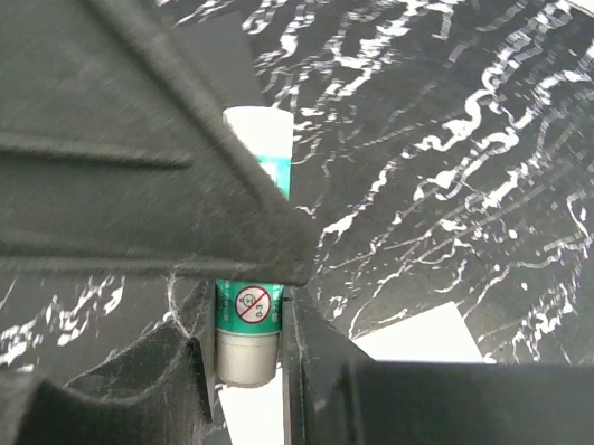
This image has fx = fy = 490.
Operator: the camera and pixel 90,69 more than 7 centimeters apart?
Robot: Yes
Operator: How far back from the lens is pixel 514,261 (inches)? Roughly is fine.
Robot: 17 inches.
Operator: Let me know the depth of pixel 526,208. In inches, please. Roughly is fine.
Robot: It's 18 inches away.
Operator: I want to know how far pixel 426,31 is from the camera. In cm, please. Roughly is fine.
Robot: The camera is 55 centimeters from pixel 426,31.
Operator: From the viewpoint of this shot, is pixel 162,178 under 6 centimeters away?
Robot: No
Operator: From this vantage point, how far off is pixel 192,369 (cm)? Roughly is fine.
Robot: Its depth is about 8 centimeters.
